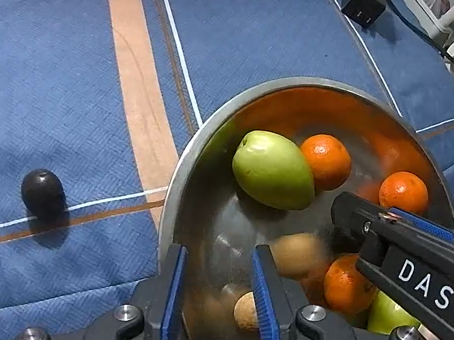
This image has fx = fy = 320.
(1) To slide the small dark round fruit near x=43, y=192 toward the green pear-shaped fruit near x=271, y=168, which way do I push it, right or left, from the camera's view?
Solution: right
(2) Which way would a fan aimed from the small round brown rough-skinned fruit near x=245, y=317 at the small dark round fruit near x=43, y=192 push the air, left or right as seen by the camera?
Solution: left
